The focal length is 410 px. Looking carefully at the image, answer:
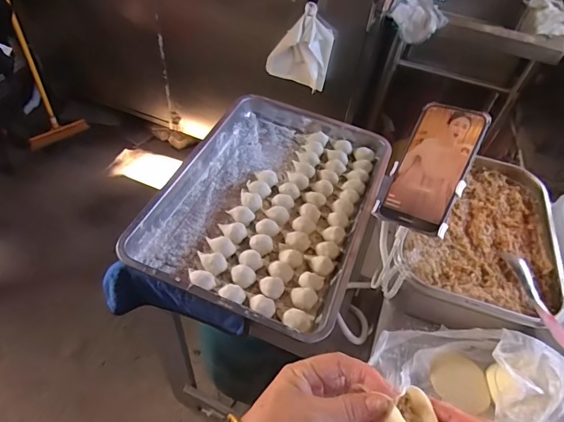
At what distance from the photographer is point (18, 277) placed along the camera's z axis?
1387mm

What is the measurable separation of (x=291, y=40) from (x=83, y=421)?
1287 mm

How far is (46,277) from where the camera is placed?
4.655 ft

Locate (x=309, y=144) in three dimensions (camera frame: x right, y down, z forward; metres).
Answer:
(0.056, -0.140, 0.864)

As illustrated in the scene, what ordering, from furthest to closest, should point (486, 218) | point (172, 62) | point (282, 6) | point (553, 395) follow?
point (172, 62), point (282, 6), point (486, 218), point (553, 395)

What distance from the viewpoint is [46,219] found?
1.569 metres

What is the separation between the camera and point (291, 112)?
906mm

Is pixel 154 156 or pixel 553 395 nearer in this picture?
pixel 553 395

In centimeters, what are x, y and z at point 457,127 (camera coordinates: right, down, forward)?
(21.1, -10.2, 51.1)

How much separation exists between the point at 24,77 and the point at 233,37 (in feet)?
3.790

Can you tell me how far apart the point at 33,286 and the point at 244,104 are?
1033mm

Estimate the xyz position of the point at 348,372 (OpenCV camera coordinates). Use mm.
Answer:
(50, 122, 314)

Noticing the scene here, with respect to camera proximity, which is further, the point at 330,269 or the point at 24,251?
the point at 24,251

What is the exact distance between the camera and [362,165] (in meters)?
0.832

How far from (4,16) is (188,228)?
1.668 metres

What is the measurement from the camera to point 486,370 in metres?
0.573

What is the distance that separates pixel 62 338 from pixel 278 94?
115.4cm

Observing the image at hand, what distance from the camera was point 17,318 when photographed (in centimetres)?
129.0

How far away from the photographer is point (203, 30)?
151.8 centimetres

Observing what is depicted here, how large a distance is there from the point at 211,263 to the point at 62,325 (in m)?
0.972

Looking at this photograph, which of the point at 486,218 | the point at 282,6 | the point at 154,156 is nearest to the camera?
the point at 486,218

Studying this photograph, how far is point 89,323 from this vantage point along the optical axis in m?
1.343

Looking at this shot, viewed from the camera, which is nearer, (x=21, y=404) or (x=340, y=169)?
(x=340, y=169)
